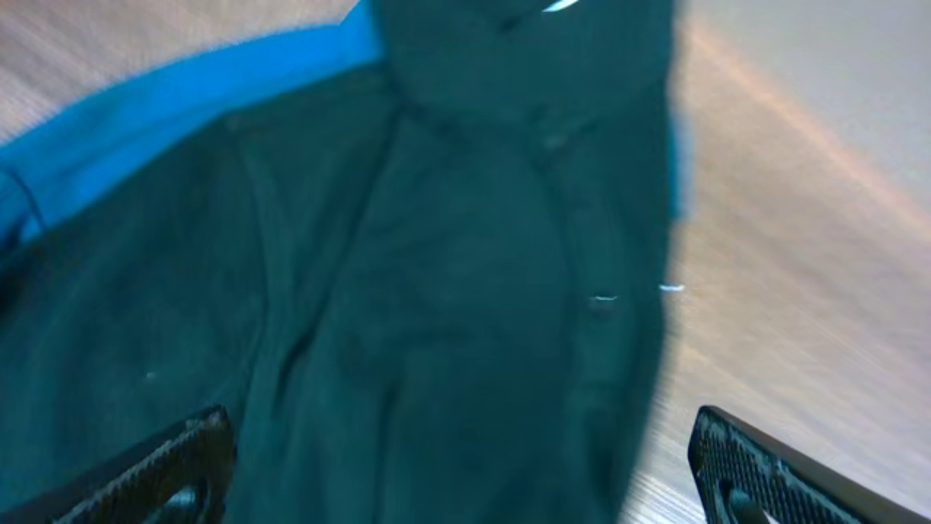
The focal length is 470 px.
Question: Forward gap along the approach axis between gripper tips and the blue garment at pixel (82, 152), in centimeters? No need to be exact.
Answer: 12 centimeters.

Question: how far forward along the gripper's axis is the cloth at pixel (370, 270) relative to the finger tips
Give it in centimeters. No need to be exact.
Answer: 11 centimeters.

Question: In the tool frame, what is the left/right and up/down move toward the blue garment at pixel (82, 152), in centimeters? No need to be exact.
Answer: Left 16 centimeters, up 3 centimeters.

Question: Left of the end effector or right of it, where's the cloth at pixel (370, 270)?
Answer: Left.

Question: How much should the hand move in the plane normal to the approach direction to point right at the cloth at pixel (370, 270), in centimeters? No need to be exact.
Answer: Left 4 centimeters, down 2 centimeters.

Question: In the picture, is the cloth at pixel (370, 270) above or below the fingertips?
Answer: Above.

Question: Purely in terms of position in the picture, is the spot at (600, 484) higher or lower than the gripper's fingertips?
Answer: Lower.

